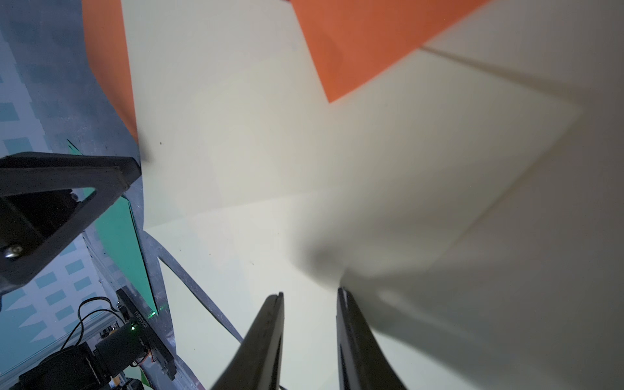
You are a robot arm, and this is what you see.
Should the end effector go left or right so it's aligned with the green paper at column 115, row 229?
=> left
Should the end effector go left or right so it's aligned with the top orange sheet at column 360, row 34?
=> right
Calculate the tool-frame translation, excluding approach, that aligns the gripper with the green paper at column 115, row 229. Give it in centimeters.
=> 27.1 to the left and 9.6 down
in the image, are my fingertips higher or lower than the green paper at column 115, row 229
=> lower
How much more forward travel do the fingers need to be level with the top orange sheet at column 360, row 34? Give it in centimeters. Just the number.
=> 1.0
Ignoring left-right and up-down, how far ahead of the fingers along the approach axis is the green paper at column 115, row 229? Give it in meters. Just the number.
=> 0.186
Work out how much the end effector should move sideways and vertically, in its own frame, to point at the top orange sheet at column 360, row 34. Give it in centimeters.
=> 1.4 to the right and 9.7 up
